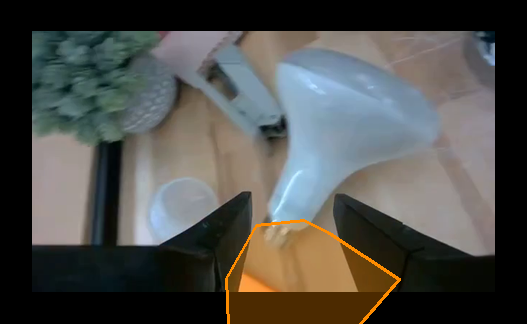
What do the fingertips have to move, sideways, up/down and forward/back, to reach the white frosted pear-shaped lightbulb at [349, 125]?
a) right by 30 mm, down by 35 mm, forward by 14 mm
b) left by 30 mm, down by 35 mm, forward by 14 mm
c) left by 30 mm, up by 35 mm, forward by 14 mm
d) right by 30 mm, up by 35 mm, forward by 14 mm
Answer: d) right by 30 mm, up by 35 mm, forward by 14 mm
